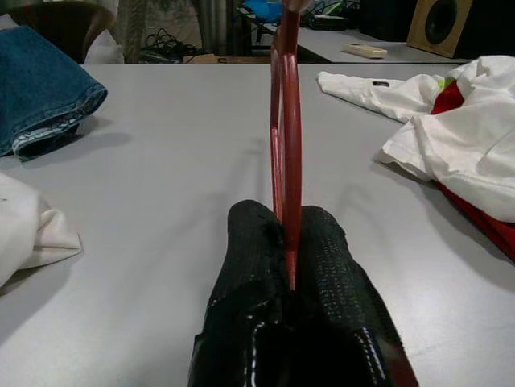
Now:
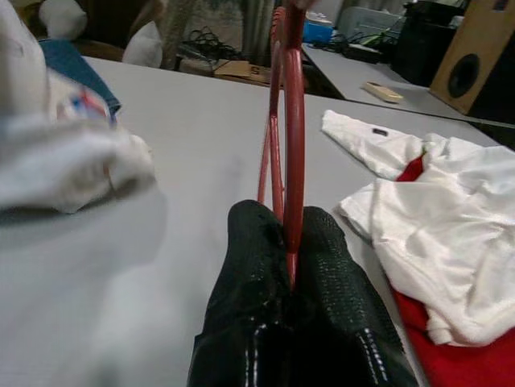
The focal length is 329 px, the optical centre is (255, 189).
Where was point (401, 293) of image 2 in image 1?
[502, 220]
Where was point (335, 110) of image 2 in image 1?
[328, 71]
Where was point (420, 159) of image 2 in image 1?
[453, 87]
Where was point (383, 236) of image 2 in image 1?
[449, 169]
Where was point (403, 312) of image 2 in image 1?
[511, 242]
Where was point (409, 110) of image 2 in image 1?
[396, 62]
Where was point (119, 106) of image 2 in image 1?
[105, 92]
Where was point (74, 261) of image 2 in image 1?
[106, 266]
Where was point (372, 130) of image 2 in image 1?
[373, 83]
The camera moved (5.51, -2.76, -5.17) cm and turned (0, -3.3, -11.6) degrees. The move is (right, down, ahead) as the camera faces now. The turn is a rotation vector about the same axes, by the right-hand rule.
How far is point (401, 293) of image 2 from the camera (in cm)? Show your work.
Same point in image 1: (502, 220)
Lens distortion: small
Without the rotation = (502, 220) rotated by (0, 3.3, 11.6) degrees = (521, 275)
Disparity in x = 521 - 401 = 120 px
Pixels from centre = 521 - 255 = 266 px
Depth = (focal length * move right - pixels from centre * move ahead) / disparity = (329 * 5.51 - 266 * (-5.17)) / 120 = (1812.79 - (-1375.22)) / 120 = 3188.01 / 120 = 26.6 cm
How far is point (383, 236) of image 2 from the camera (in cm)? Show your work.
Same point in image 1: (449, 169)
Lens distortion: small
Without the rotation = (449, 169) rotated by (0, 3.3, 11.6) degrees = (475, 211)
Disparity in x = 475 - 383 = 92 px
Pixels from centre = 475 - 255 = 220 px
Depth = (focal length * move right - pixels from centre * move ahead) / disparity = (329 * 5.51 - 220 * (-5.17)) / 92 = (1812.79 - (-1137.4)) / 92 = 2950.19 / 92 = 32.1 cm
